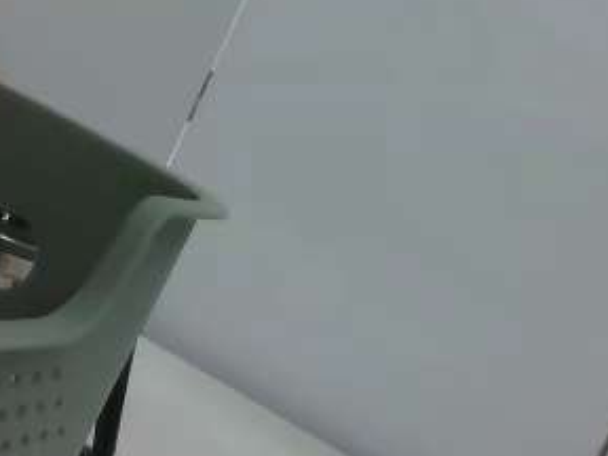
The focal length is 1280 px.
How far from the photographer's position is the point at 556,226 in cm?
92.3

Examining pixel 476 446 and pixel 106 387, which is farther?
pixel 476 446

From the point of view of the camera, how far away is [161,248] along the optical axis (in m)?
0.35

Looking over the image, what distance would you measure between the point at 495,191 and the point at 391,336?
0.13 metres

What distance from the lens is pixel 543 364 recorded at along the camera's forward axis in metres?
0.92

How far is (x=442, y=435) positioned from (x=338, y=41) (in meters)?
0.30

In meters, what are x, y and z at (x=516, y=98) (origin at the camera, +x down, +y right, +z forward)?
(-0.094, 0.153, 0.936)

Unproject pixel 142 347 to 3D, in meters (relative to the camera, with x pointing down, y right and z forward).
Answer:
(0.091, -0.123, 0.976)

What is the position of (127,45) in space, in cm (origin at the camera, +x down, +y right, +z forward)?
(-13.7, -13.2, 95.2)

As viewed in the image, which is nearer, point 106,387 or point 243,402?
point 106,387

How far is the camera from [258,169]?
0.99 metres

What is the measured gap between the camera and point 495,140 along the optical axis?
3.081 ft

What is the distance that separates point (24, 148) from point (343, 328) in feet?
1.82

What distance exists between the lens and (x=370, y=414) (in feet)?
3.13

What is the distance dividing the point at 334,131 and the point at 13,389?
0.67 meters

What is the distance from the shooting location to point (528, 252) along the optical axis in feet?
3.04

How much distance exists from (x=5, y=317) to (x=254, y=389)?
0.57 metres

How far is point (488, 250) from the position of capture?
0.94m

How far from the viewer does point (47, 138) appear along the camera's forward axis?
428 millimetres

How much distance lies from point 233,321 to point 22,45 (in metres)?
0.26
